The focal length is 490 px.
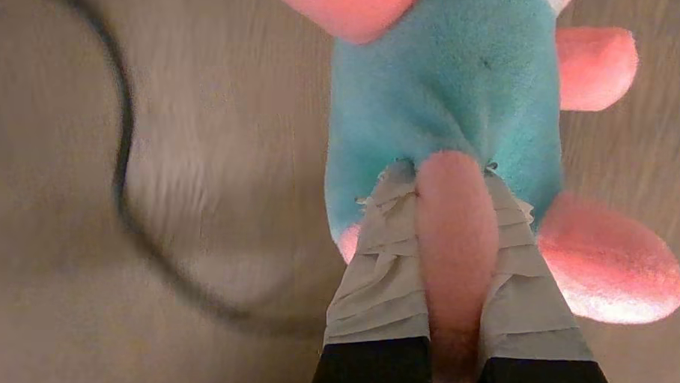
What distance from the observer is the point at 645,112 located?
1.910 feet

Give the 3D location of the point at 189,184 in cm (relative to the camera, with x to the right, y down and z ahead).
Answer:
(-13.4, -0.7, 45.5)

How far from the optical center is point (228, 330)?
547 mm

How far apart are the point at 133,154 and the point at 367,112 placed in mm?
344

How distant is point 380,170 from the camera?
0.133 meters

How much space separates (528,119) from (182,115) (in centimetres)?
34.6

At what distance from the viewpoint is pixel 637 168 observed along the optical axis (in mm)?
626

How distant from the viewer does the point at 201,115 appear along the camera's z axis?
429mm

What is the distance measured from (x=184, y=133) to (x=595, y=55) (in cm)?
34.9

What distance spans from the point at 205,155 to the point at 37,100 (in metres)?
0.127

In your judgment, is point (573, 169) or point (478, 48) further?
point (573, 169)

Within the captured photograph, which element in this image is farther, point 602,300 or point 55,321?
point 55,321

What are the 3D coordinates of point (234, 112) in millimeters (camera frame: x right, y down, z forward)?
(-90, -69, 435)

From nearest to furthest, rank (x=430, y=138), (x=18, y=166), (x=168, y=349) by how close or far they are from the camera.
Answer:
(x=430, y=138) < (x=18, y=166) < (x=168, y=349)

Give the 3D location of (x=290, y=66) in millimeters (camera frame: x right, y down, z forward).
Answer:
(-41, -108, 431)

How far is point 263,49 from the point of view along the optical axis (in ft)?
1.371

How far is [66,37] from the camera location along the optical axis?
375mm

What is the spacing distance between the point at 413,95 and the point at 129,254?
413 millimetres

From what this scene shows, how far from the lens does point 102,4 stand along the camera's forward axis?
0.372 m

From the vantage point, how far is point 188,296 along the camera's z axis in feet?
1.677

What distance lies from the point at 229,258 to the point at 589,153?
1.469ft

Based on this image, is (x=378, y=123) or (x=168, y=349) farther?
(x=168, y=349)

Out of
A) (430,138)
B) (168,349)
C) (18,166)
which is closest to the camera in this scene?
(430,138)
